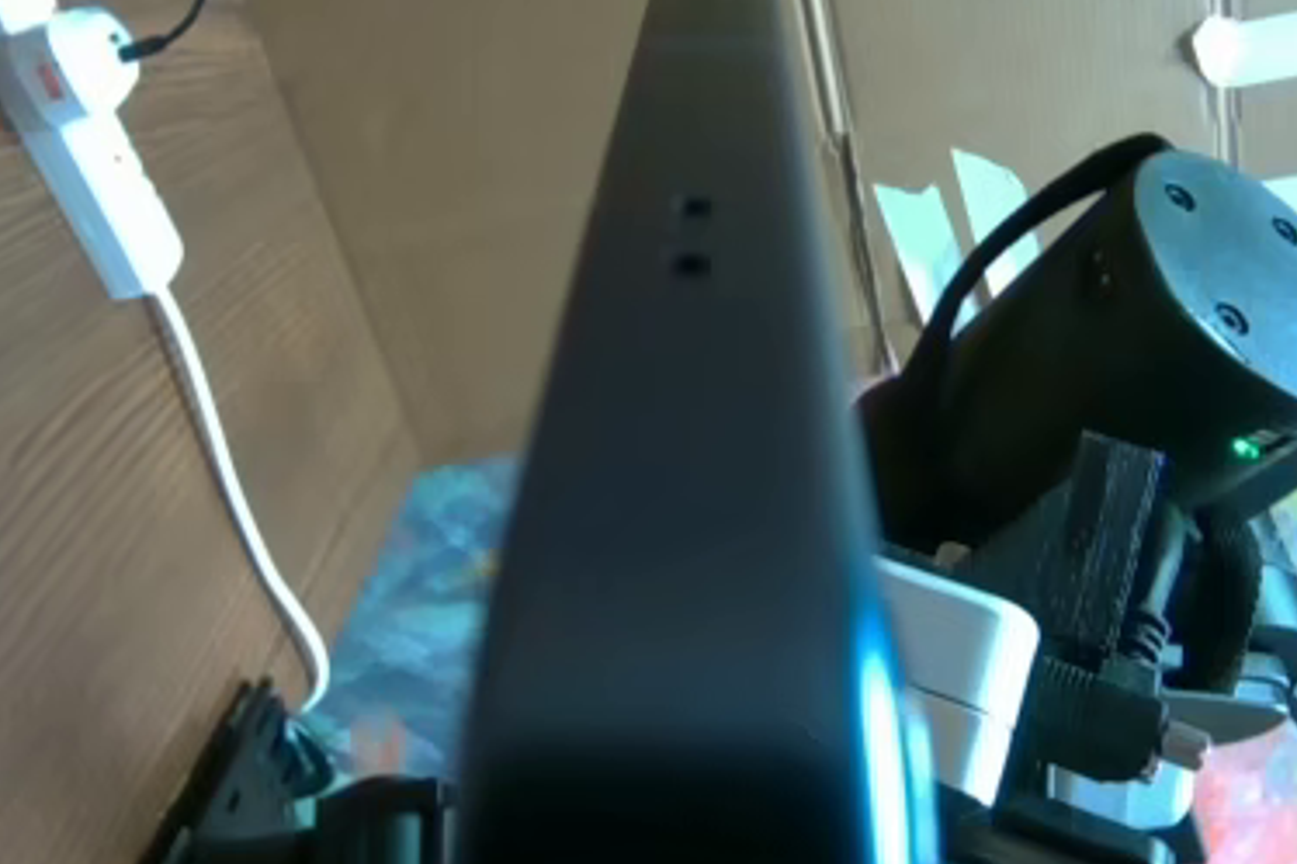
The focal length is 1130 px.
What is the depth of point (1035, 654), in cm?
14.3
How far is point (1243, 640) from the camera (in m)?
0.250
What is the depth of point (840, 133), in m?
0.926
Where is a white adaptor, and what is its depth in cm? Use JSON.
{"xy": [57, 71], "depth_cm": 55.3}
